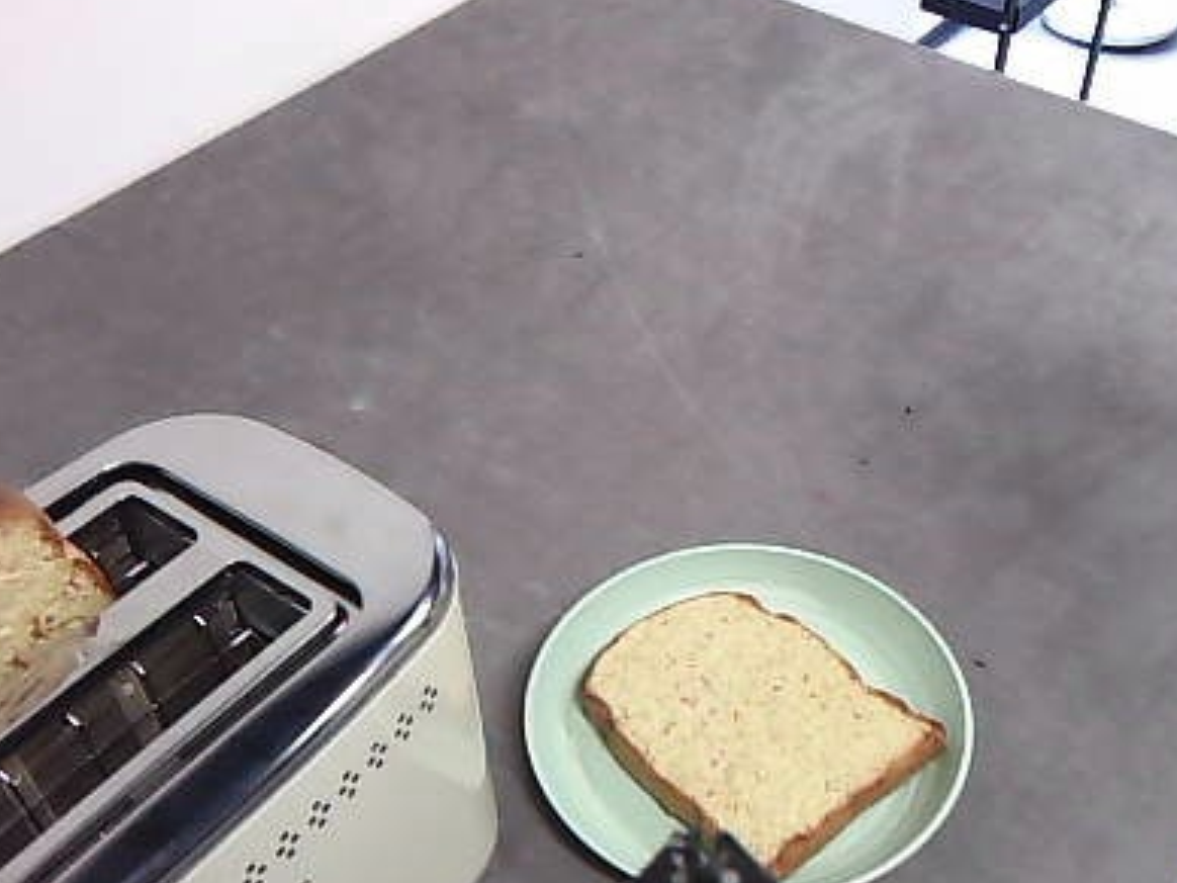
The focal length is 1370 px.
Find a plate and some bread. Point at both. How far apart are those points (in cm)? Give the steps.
Plate: at (893, 644), depth ≈ 67.6 cm
Bread: at (723, 705), depth ≈ 63.5 cm
Offset in the image plane ≈ 8.8 cm
Depth offset = 67.6 - 63.5 = 4.1 cm
Straight-line distance = sqrt(offset in the image plane^2 + depth offset^2) = sqrt(8.8^2 + 4.1^2) = 9.7 cm
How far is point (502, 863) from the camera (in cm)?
59.1
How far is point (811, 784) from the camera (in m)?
0.605
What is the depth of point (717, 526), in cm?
73.2
